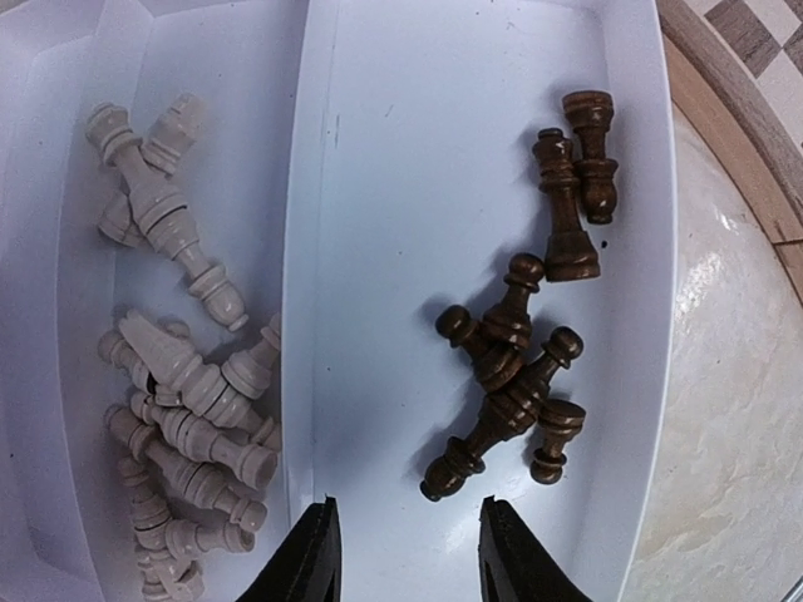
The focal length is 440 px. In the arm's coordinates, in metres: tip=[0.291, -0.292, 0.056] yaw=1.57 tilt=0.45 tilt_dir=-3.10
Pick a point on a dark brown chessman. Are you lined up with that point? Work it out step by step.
Dark brown chessman: at (572, 260)
Where the gripper would land: (410, 453)
Error right in the picture ~ 0.049 m
Error up in the picture ~ 0.062 m
Picture right, in the arm's axes = (cos(yaw), sin(yaw)) = (cos(1.57), sin(1.57)) = (0.001, 1.000)
Picture up, in the arm's axes = (-sin(yaw), cos(yaw)) = (-1.000, 0.001)
Move = error right * picture right + error up * picture up = 0.049 * (0.001, 1.000) + 0.062 * (-1.000, 0.001) = (-0.062, 0.049) m
Target = tip + move = (0.291, -0.292) + (-0.062, 0.049) = (0.229, -0.243) m
Distance to move = sqrt((-0.062)**2 + 0.049**2) = 0.079 m
Lined up (within 0.02 m)? 0.079 >= 0.02, so no
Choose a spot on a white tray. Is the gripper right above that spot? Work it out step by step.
White tray: at (422, 99)
Where the gripper would land: (410, 453)
Error right in the picture ~ 0.006 m
Error up in the picture ~ 0.117 m
Picture right, in the arm's axes = (cos(yaw), sin(yaw)) = (cos(1.57), sin(1.57)) = (0.001, 1.000)
Picture up, in the arm's axes = (-sin(yaw), cos(yaw)) = (-1.000, 0.001)
Move = error right * picture right + error up * picture up = 0.006 * (0.001, 1.000) + 0.117 * (-1.000, 0.001) = (-0.117, 0.006) m
Target = tip + move = (0.291, -0.292) + (-0.117, 0.006) = (0.174, -0.286) m
Distance to move = sqrt((-0.117)**2 + 0.006**2) = 0.117 m
Lined up (within 0.02 m)? 0.117 >= 0.02, so no
